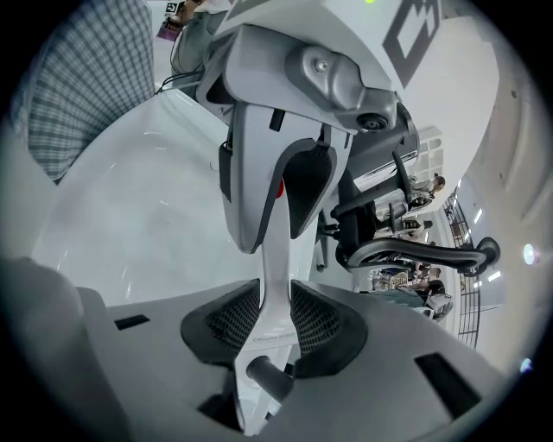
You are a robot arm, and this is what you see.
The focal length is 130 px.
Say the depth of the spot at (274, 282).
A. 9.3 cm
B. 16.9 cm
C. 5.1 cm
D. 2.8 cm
A.

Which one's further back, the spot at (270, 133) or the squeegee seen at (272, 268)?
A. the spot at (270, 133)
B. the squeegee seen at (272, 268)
B.

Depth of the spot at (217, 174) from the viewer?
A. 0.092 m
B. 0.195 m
B.

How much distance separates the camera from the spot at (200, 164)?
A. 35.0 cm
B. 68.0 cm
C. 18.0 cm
C.

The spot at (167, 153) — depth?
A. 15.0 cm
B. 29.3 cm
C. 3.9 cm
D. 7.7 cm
A.

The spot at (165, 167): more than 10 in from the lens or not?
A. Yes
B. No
B.

